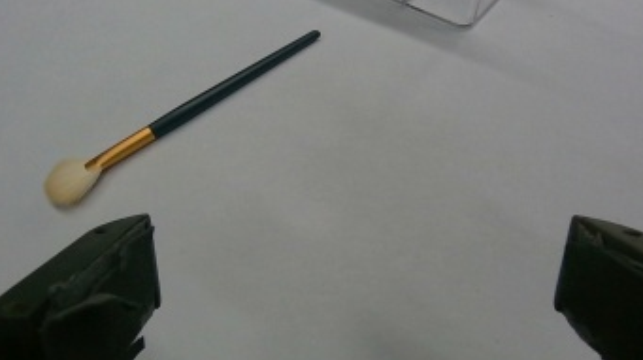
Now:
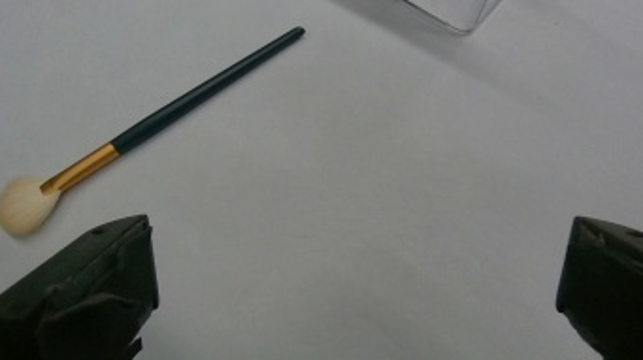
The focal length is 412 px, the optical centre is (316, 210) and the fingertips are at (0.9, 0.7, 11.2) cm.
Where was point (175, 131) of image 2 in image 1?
[205, 118]
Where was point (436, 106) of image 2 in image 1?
[443, 88]
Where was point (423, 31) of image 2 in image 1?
[427, 28]
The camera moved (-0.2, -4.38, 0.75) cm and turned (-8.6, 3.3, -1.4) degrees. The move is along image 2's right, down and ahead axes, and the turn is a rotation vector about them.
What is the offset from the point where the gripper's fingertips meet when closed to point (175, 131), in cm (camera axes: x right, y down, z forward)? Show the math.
In image 1: (205, 118)
Lens distortion: small
Without the rotation = (205, 118) rotated by (8.6, -3.3, 1.4) degrees = (176, 45)
Parallax in y = 45 - 131 = -86 px
Pixels from centre = 45 - 210 = -165 px
Depth = (focal length · move down - pixels from centre · move ahead) / parallax = (412 · (-4.38) - (-165) · 0.75) / (-86) = (-1804.56 - (-123.75)) / (-86) = -1680.81 / (-86) = 19.5 cm
Right of the camera = (x - centre x) · depth / focal length = (175 - 316) · 19.5 / 412 = -6.7 cm
Down from the camera = (y - centre y) · depth / focal length = (131 - 210) · 19.5 / 412 = -3.7 cm
Offset = (right, down, depth) - fingertips = (-6.7, -3.7, 19.5) - (0.9, 0.7, 11.2) = (-7.6, -4.4, 8.3) cm
If I closed now, would that point be between the fingertips? no
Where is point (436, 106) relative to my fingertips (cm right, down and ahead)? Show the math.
In image 1: (443, 88)
Lens distortion: small
Without the rotation = (443, 88) rotated by (8.6, -3.3, 1.4) degrees = (428, 23)
Parallax in y = 23 - 106 = -83 px
Pixels from centre = 23 - 210 = -187 px
Depth = (focal length · move down - pixels from centre · move ahead) / parallax = (412 · (-4.38) - (-187) · 0.75) / (-83) = (-1804.56 - (-140.25)) / (-83) = -1664.31 / (-83) = 20.1 cm
Right of the camera = (x - centre x) · depth / focal length = (436 - 316) · 20.1 / 412 = 5.9 cm
Down from the camera = (y - centre y) · depth / focal length = (106 - 210) · 20.1 / 412 = -5.1 cm
Offset = (right, down, depth) - fingertips = (5.9, -5.1, 20.1) - (0.9, 0.7, 11.2) = (5.0, -5.8, 8.9) cm
If I closed now, would that point be between the fingertips? no
